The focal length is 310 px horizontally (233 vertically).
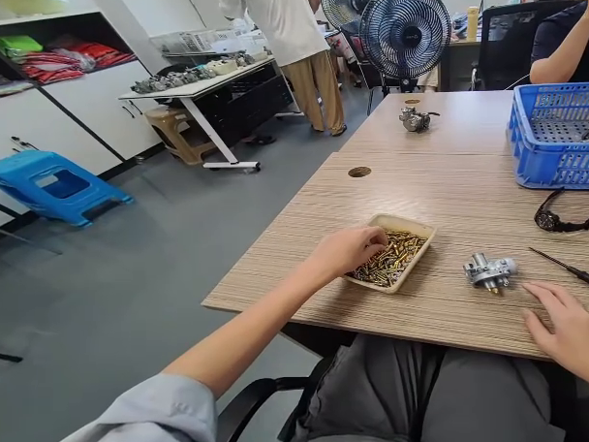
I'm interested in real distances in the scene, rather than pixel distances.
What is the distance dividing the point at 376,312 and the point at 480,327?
15.1cm

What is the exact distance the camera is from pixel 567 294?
1.002ft

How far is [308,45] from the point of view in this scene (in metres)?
1.933

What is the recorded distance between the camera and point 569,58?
738mm

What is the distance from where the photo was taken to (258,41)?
96.90 inches

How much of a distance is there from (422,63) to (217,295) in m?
1.656

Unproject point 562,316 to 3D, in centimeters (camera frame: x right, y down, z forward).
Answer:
(30.6, 15.2, 28.2)

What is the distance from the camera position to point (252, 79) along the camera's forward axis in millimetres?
2892

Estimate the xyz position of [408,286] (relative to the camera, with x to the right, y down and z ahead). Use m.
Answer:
(0.174, 0.137, 0.456)

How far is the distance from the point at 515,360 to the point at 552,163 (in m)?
0.496

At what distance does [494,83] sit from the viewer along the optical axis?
1498mm

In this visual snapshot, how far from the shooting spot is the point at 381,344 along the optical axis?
1.835ft

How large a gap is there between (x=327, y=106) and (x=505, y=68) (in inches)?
52.50

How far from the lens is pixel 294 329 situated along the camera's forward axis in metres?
0.980

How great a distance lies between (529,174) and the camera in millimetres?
518

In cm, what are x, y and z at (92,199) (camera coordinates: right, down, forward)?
(-126.9, -19.8, 264.5)
